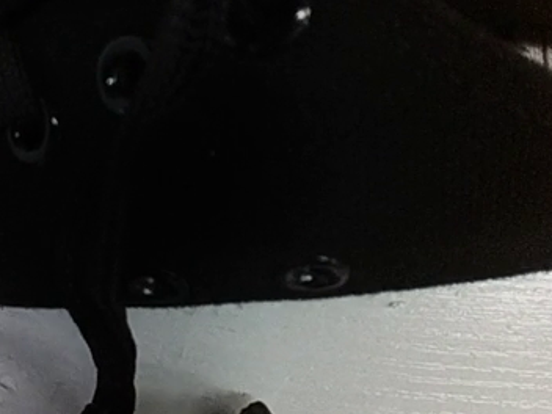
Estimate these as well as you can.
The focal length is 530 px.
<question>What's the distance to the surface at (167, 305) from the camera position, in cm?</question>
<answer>~7.1cm</answer>
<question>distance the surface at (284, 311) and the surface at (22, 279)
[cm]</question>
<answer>~5.2cm</answer>
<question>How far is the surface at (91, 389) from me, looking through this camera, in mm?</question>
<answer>~106mm</answer>
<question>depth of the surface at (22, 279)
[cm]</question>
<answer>~7.1cm</answer>
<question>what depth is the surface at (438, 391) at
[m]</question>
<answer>~0.101m</answer>
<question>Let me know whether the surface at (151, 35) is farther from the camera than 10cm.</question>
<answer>No</answer>
